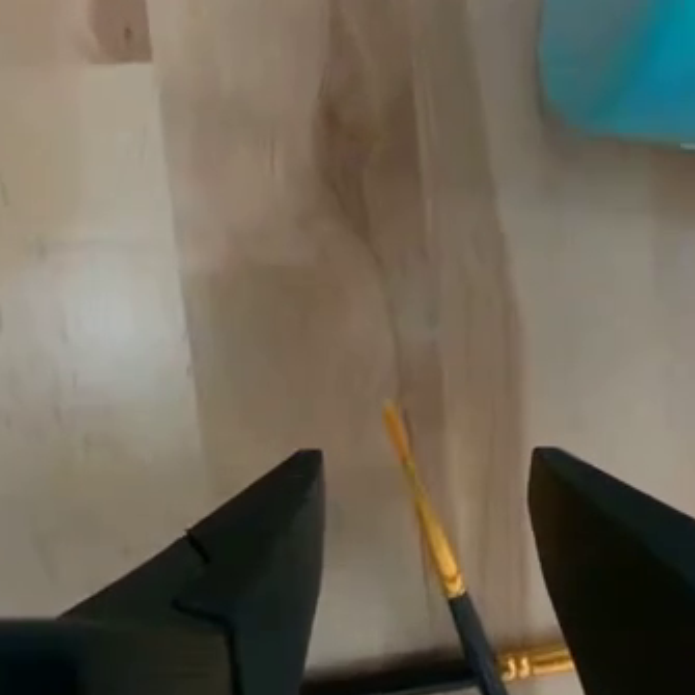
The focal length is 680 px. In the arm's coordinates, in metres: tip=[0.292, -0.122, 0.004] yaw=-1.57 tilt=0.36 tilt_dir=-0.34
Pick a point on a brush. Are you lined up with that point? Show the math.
Brush: at (442, 559)
Where the gripper would land: (425, 468)
Error right in the picture ≈ 0.003 m
Error up in the picture ≈ -0.017 m
Picture right, in the arm's axes = (cos(yaw), sin(yaw)) = (cos(-1.57), sin(-1.57)) = (0.001, -1.000)
Picture up, in the arm's axes = (-sin(yaw), cos(yaw)) = (1.000, 0.001)
Move = error right × picture right + error up × picture up = 0.003 × (0.001, -1.000) + (-0.017) × (1.000, 0.001) = (-0.017, -0.003) m
Goal = tip + move = (0.292, -0.122) + (-0.017, -0.003) = (0.275, -0.125) m
Length of the move = √((-0.017)² + (-0.003)²) = 0.017 m
Lined up (within 0.02 m)? 0.017 < 0.02, so yes
